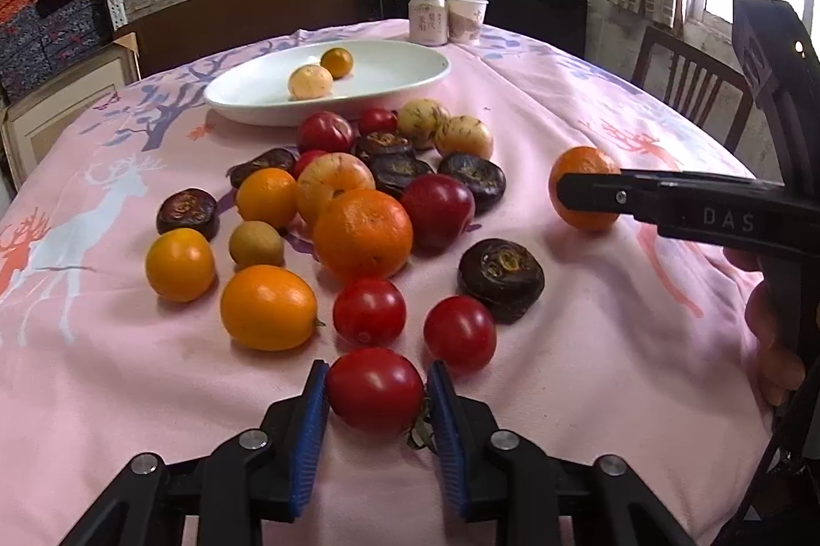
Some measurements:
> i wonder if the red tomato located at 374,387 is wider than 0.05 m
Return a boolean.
false
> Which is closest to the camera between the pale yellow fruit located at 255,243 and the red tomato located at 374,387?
red tomato
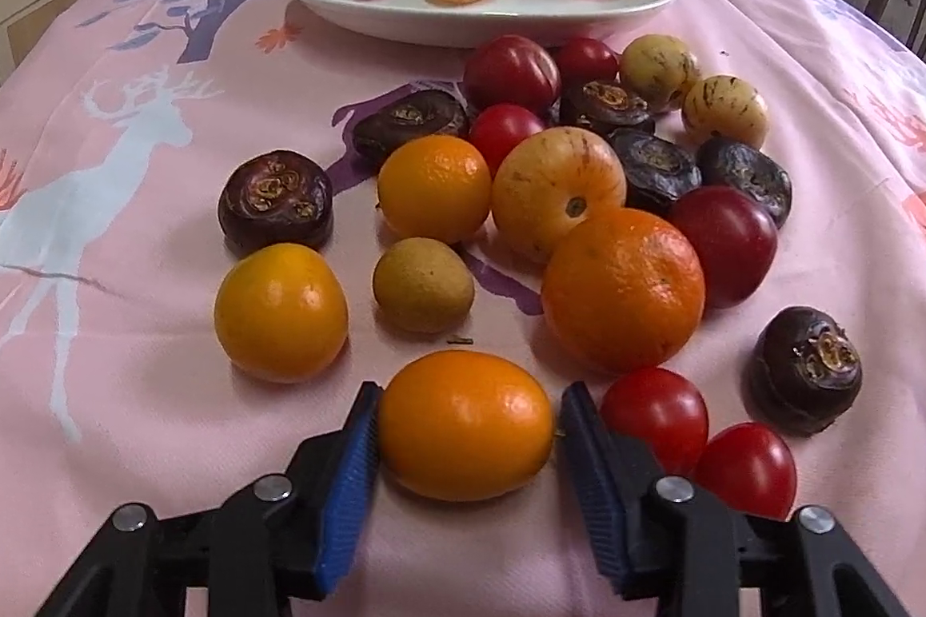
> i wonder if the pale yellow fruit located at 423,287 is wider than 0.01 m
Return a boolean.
true
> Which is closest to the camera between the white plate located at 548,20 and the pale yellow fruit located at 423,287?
pale yellow fruit
